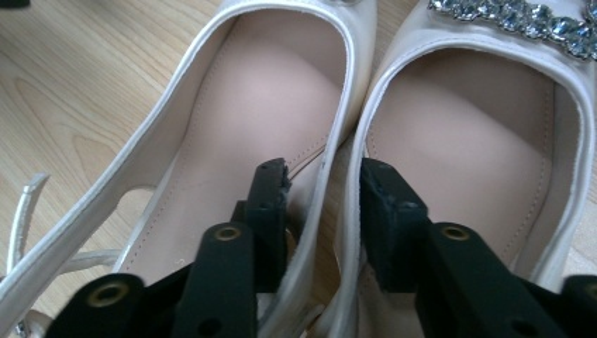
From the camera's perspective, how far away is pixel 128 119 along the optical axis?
167 mm

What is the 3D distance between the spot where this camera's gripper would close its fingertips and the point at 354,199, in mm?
23

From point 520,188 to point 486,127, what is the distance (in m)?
0.026

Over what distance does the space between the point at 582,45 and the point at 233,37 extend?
5.19 inches

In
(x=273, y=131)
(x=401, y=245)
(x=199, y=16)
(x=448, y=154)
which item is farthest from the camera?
(x=199, y=16)

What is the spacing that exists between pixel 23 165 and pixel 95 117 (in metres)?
0.053

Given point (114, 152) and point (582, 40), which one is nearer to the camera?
point (582, 40)

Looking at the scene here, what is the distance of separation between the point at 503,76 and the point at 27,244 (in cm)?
24.9

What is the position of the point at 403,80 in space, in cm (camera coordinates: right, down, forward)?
(4.5, -3.8, 13.2)

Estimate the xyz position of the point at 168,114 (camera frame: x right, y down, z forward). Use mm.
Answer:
(-56, -23, 131)

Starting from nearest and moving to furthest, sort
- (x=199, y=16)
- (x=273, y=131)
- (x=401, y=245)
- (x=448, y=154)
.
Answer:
(x=401, y=245) → (x=448, y=154) → (x=273, y=131) → (x=199, y=16)

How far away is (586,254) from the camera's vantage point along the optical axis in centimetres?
11.8

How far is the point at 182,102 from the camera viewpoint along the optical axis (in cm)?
13.9

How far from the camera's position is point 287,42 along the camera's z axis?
144 millimetres

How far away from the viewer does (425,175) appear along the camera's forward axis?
12.2 centimetres

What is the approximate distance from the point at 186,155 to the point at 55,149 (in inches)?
3.38

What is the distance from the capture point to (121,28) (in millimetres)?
175

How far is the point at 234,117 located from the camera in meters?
0.148

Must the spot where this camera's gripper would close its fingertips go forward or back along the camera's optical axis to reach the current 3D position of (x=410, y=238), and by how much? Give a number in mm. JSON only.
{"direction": "back", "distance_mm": 38}

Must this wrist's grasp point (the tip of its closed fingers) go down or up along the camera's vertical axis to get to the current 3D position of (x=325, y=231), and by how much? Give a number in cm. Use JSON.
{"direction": "down", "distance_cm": 2.0}

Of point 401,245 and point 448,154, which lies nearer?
point 401,245

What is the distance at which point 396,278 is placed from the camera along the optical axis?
0.076 meters

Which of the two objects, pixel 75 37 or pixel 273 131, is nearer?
pixel 273 131

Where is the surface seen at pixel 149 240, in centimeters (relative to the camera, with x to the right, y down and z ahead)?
(-6.9, 3.3, 14.2)

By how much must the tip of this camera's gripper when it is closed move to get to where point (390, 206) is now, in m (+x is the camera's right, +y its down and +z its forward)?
(0.014, 0.003, -0.036)

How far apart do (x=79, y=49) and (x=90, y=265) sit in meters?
0.124

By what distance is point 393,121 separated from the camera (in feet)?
0.428
